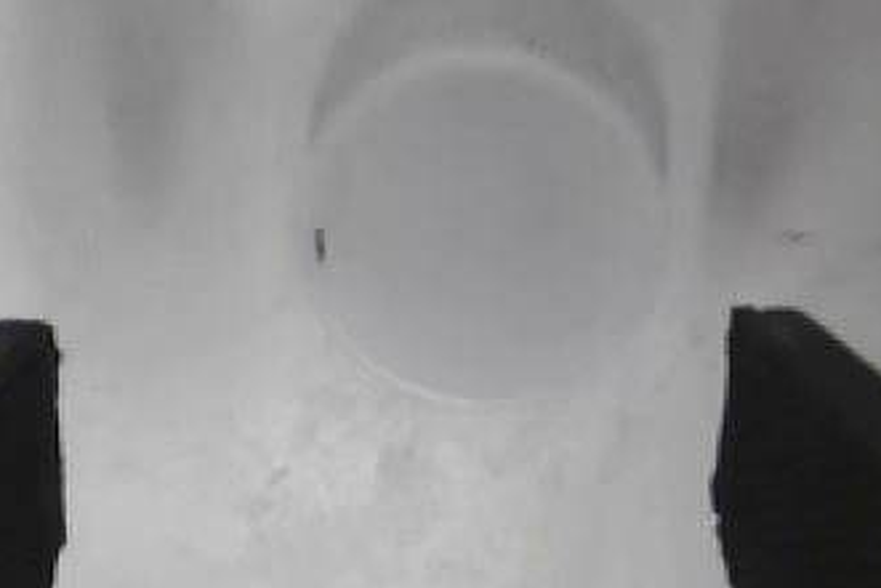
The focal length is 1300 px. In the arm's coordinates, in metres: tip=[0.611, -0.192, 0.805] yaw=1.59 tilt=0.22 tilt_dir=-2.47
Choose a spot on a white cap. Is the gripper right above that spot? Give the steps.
White cap: at (485, 214)
Where the gripper would land: (420, 303)
Gap right in the picture ≈ 0.007 m
Gap up in the picture ≈ 0.011 m
Picture right, in the arm's axes = (cos(yaw), sin(yaw)) = (cos(1.59), sin(1.59)) = (-0.019, 1.000)
Picture up, in the arm's axes = (-sin(yaw), cos(yaw)) = (-1.000, -0.019)
Move = gap right × picture right + gap up × picture up = 0.007 × (-0.019, 1.000) + 0.011 × (-1.000, -0.019) = (-0.011, 0.007) m
New position = tip + move = (0.611, -0.192) + (-0.011, 0.007) = (0.600, -0.185) m
Distance to move = √((-0.011)² + 0.007²) = 0.013 m
Lined up (within 0.02 m)? 0.013 < 0.02, so yes
